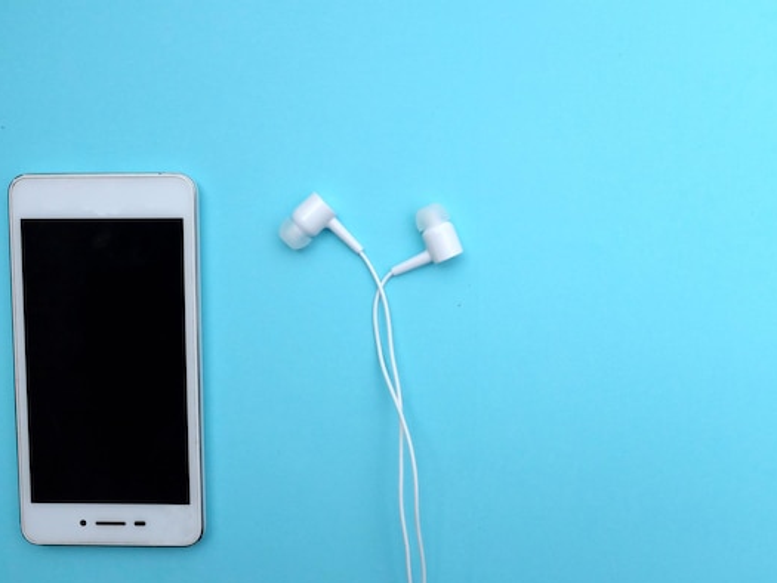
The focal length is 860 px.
1. Across, is the white smartphone at pixel x=107, y=360 bigger than 49 mm?
yes
2. Measure how far the pair of earbuds at pixel x=329, y=221 and the white smartphone at pixel x=107, y=360 are from each other. [millimetres]
roughly 104 mm
3. Longest visible extent of the white smartphone at pixel x=107, y=360 in millimetres?
roughly 145 mm
